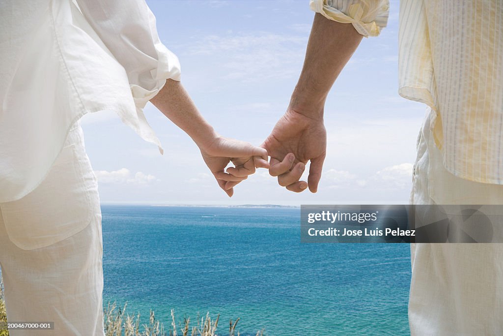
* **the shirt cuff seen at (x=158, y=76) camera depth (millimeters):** 1305
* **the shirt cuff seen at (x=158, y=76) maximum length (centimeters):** 14.0
